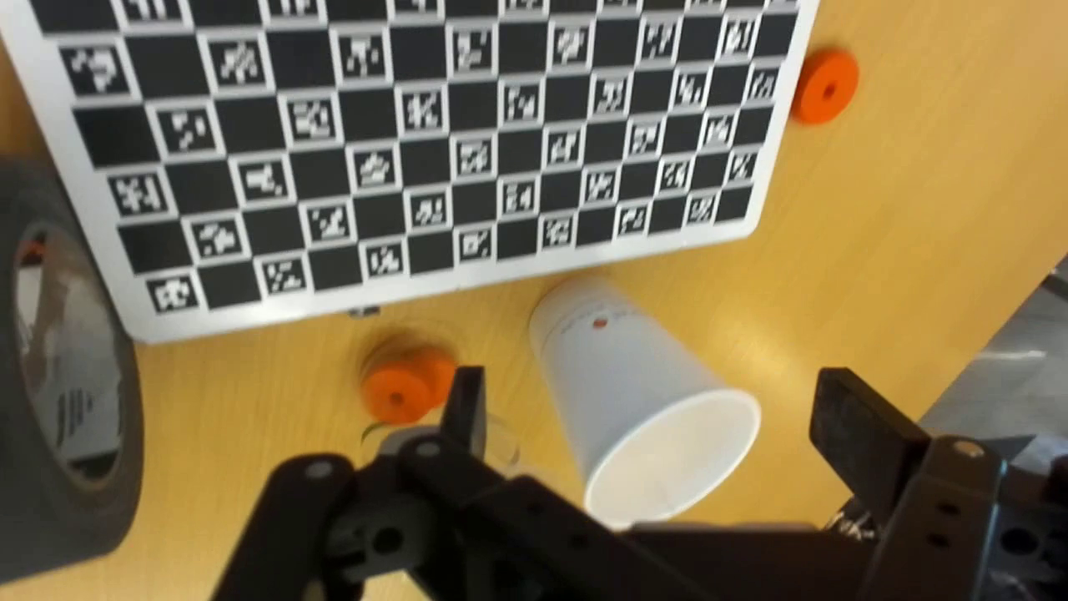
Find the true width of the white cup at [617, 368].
0.073m
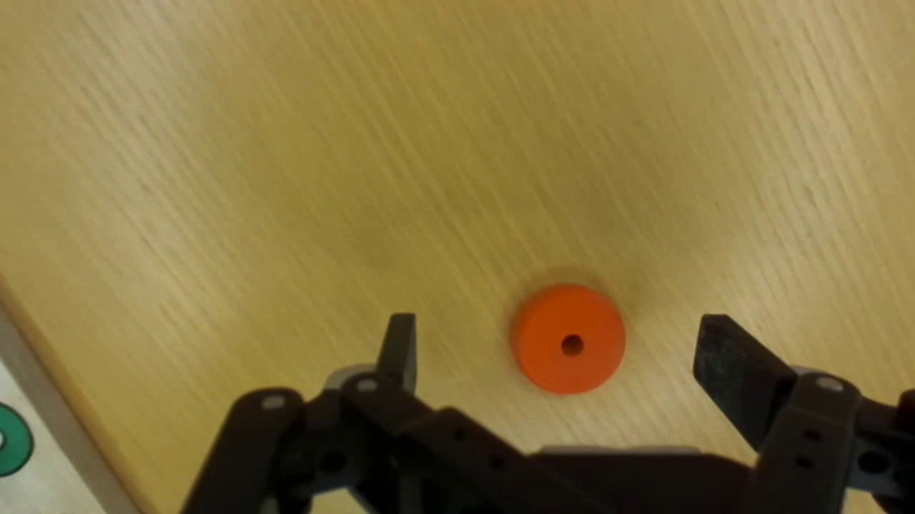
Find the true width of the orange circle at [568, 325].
0.038m
